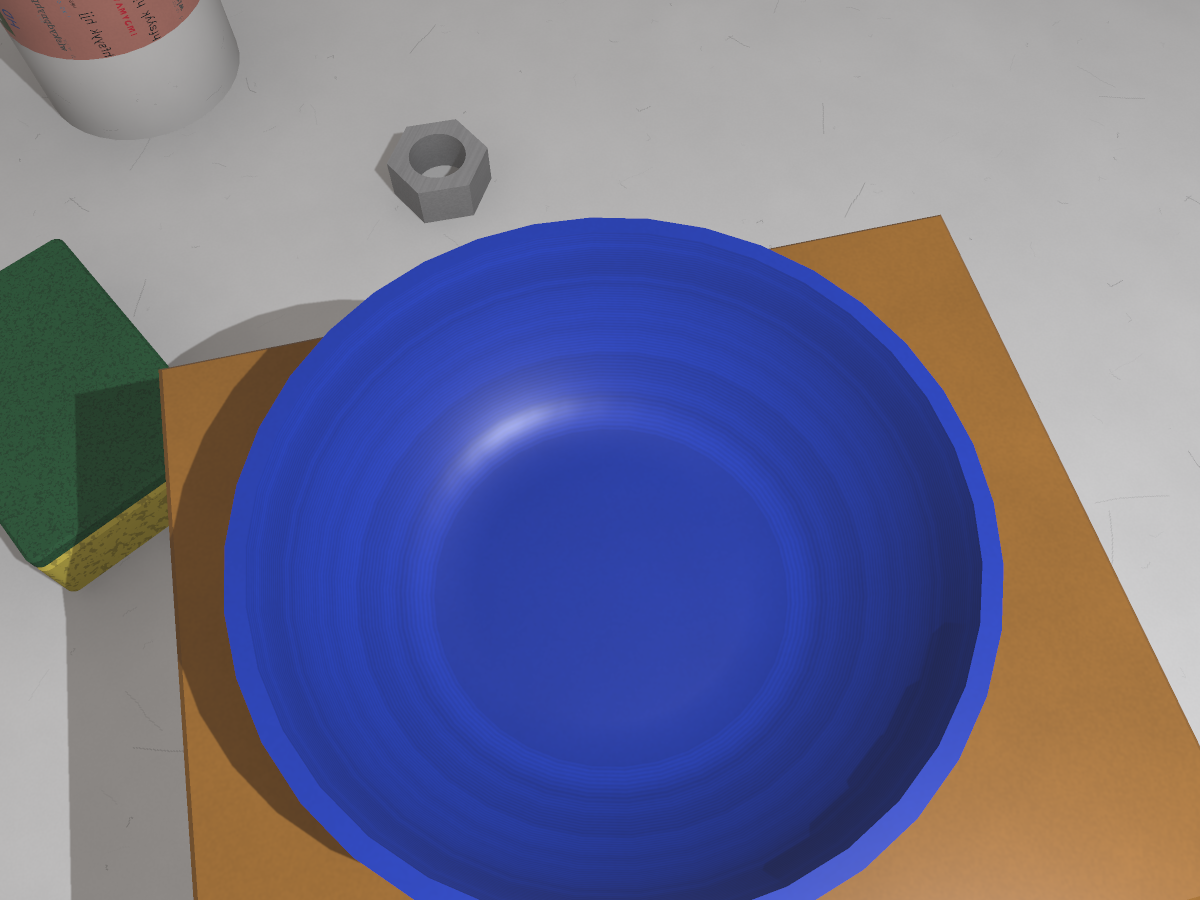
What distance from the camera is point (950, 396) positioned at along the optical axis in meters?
0.197

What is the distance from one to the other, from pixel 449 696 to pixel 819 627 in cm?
6.1

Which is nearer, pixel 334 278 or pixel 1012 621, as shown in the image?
pixel 1012 621

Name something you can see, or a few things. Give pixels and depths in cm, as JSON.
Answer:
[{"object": "sponge", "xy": [76, 421], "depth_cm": 31.6}]

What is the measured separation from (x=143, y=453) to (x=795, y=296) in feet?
0.725

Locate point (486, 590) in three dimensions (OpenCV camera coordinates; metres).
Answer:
(-0.019, 0.024, 0.175)

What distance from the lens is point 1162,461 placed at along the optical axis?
34.5cm

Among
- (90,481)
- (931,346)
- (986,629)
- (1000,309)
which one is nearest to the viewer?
(986,629)

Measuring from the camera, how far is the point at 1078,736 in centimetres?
16.9

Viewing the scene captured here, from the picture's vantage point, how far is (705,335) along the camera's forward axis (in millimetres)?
183

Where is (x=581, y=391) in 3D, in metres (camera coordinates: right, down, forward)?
(-0.003, -0.011, 0.188)

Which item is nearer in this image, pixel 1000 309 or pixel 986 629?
pixel 986 629

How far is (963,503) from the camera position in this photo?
155 millimetres

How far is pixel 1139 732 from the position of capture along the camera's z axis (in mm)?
169

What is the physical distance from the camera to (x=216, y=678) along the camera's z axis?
172 millimetres

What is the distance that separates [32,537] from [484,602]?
0.191 meters

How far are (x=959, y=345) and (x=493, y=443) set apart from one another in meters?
0.093

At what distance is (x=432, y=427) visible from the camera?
0.590 ft
